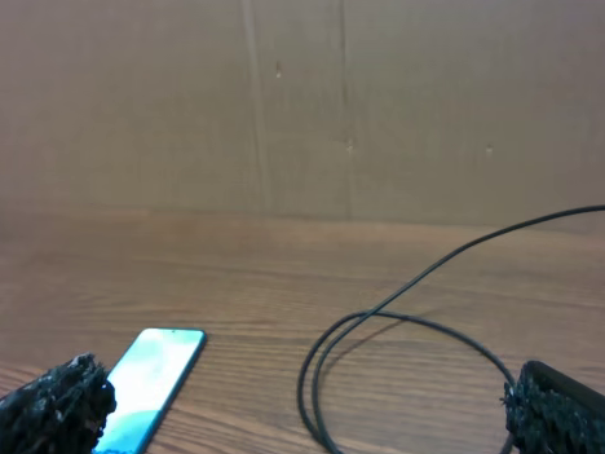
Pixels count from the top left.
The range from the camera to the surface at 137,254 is 63cm.
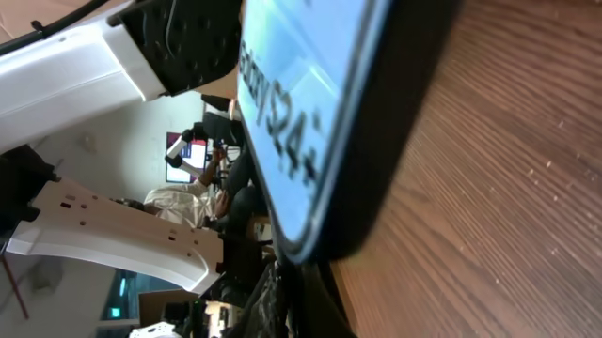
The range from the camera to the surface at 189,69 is 20cm.
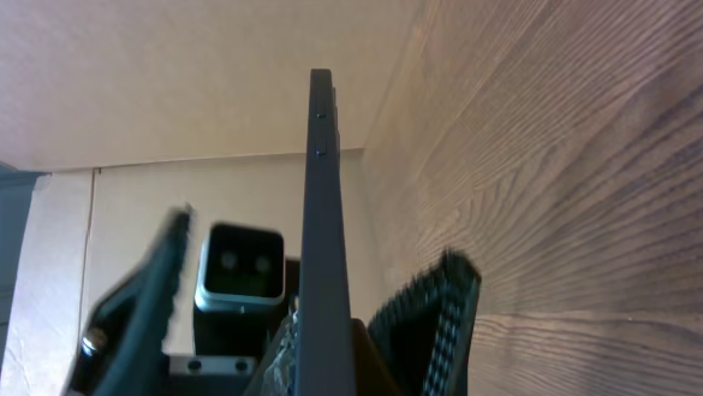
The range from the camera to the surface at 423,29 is 48cm.
